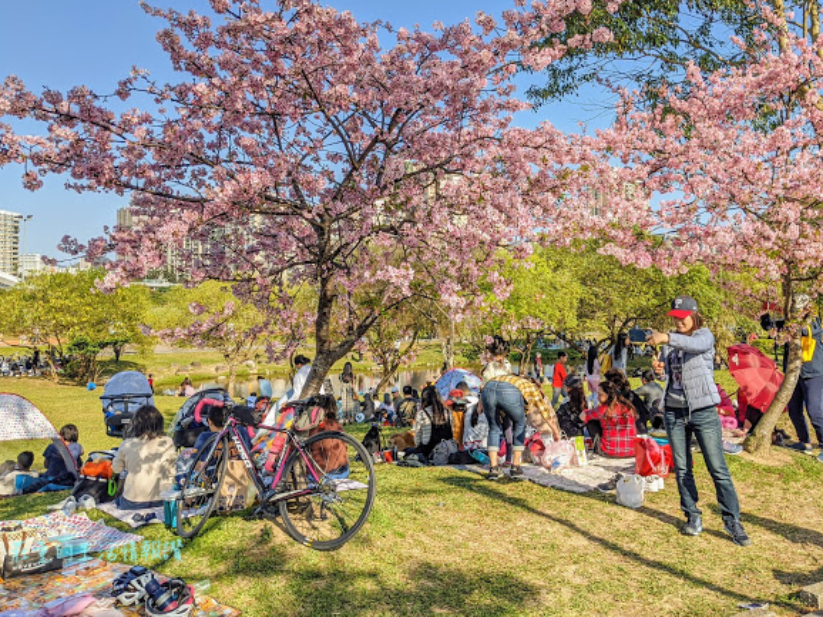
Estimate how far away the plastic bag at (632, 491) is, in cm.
718.8
